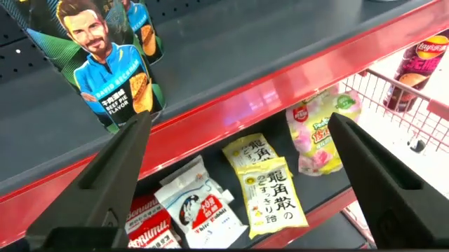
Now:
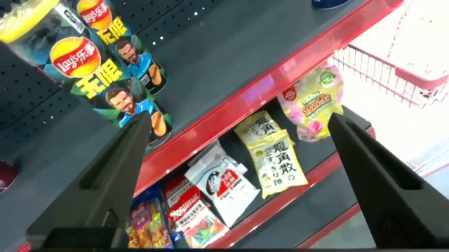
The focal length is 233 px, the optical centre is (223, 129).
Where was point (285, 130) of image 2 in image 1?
[283, 158]
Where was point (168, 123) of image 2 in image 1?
[157, 99]
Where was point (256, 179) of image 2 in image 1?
[243, 212]
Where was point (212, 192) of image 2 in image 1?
[186, 222]
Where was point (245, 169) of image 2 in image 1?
[232, 198]
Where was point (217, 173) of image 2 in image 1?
[196, 197]
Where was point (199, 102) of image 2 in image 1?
[209, 80]
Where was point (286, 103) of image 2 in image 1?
[295, 123]
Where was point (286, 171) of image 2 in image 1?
[283, 206]
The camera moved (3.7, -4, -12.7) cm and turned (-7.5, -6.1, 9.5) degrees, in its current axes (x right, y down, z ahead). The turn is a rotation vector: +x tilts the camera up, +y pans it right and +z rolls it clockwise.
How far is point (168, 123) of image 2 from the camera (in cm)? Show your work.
Match in image 1: (157, 99)
Lens distortion: small
Without the rotation = (157, 99) rotated by (7.5, 6.1, -9.5) degrees = (175, 78)
Shift in y = 78 − 123 = -45 px
Pixels from centre = 78 − 129 = -51 px
Depth = (focal length × move down − pixels from centre × move ahead) ÷ shift = (233 × (-4) − (-51) × (-12.7)) ÷ (-45) = (-932 − 647.7) ÷ (-45) = -1579.7 ÷ (-45) = 35.1 cm
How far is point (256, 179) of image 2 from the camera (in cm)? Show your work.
Match in image 1: (243, 212)
Lens distortion: small
Without the rotation = (243, 212) rotated by (7.5, 6.1, -9.5) degrees = (278, 174)
Shift in x = 278 − 256 = 22 px
Pixels from centre = 278 − 223 = 55 px
Depth = (focal length × move right − pixels from centre × move ahead) ÷ shift = (233 × 3.7 − 55 × (-12.7)) ÷ 22 = (862.1 − (-698.5)) ÷ 22 = 1560.6 ÷ 22 = 70.9 cm
